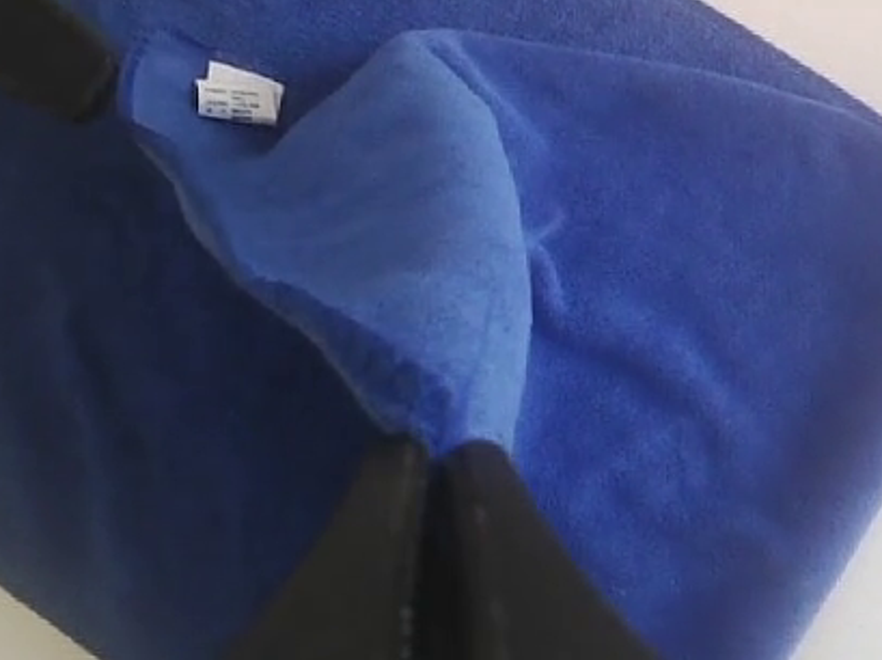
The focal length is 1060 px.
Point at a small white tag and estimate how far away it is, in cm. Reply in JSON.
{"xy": [233, 95], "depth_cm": 35.4}
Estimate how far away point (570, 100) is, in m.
0.355
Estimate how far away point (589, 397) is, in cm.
34.8
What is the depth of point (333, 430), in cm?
34.9
